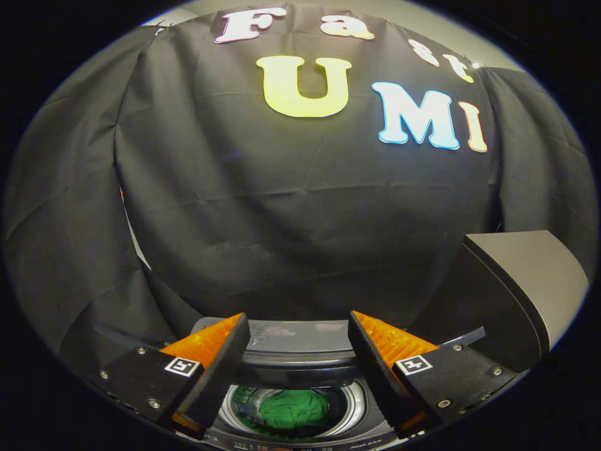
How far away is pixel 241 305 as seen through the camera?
2.403ft

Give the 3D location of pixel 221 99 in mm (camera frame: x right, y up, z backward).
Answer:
(-240, 444, -475)

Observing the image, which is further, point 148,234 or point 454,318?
point 148,234

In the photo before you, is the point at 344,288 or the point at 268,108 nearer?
the point at 268,108

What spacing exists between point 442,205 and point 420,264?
32.0 centimetres

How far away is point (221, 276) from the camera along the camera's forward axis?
66.9 centimetres

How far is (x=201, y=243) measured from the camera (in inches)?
24.24

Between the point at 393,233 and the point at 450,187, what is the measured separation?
35.2 centimetres

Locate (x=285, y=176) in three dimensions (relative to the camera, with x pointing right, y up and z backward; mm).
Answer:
(-48, 174, -622)

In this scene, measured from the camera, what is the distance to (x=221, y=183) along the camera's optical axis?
1.904 feet

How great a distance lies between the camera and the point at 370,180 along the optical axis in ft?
2.167

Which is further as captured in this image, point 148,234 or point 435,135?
point 435,135

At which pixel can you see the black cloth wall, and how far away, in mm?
(297, 206), 661 mm

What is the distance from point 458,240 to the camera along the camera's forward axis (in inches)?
30.34

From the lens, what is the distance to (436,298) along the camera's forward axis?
0.873ft

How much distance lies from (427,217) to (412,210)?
0.093 meters

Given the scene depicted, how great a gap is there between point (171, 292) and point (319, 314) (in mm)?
627

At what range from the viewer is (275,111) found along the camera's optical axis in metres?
0.544
